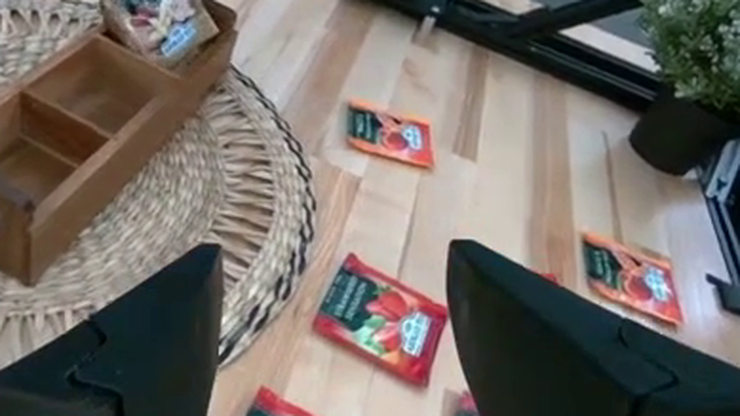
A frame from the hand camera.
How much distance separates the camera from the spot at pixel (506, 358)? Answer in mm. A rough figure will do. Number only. 88
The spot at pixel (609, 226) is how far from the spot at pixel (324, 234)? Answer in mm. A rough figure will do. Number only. 275
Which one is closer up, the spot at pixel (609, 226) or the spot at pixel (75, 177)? spot at pixel (75, 177)
